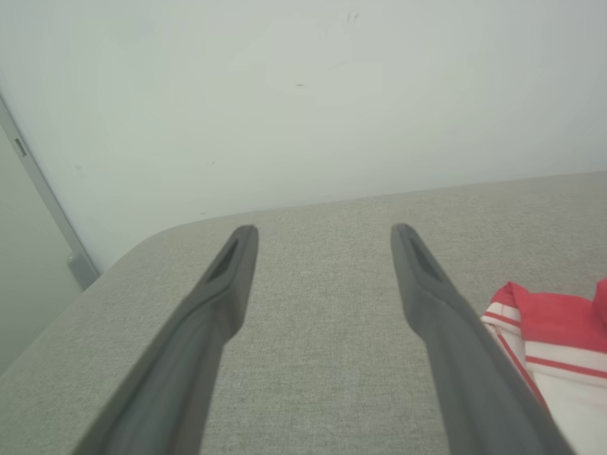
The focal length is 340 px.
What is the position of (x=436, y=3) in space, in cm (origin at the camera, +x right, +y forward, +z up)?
(20.8, 49.1, 35.3)

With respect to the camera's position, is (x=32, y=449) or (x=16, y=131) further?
(x=16, y=131)

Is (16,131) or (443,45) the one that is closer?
(443,45)

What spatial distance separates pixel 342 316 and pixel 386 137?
425mm

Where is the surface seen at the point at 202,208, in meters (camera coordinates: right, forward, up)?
(-0.220, 0.771, 0.043)

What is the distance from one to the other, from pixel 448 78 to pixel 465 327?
1.942 ft

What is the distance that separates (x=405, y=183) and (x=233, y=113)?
356mm

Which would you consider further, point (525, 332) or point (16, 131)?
point (16, 131)

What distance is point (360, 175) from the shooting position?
66.0cm

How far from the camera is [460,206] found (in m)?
0.404

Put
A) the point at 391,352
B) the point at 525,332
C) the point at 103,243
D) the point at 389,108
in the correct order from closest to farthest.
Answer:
1. the point at 525,332
2. the point at 391,352
3. the point at 389,108
4. the point at 103,243

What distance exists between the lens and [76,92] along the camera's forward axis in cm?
67.5

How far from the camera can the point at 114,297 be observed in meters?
0.414

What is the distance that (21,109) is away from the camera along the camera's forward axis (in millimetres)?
715

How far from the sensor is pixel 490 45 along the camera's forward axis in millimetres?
506

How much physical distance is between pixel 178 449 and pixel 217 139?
0.664m

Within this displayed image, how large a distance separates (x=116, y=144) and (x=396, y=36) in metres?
0.588

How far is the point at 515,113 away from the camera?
0.551 meters

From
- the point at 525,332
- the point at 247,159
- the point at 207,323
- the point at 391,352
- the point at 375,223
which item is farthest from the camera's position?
the point at 247,159

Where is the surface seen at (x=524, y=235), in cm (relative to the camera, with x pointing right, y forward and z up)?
(22.4, 32.1, -0.8)

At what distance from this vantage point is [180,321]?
7.9 centimetres

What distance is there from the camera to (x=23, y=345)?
735mm

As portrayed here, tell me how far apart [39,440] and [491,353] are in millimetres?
335
